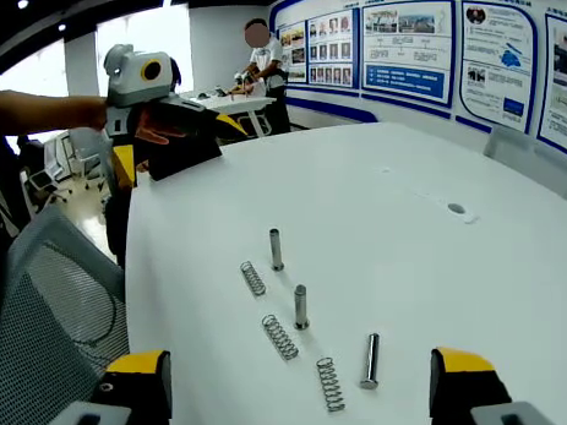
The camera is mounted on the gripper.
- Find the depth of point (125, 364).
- 8.0 centimetres.
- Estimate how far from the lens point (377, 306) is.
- 27.0 centimetres.
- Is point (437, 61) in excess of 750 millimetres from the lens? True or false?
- True.
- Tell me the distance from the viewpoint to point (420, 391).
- 17.3 centimetres.
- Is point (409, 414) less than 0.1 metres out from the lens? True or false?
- False.
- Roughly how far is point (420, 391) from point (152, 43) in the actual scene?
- 506.6 centimetres.
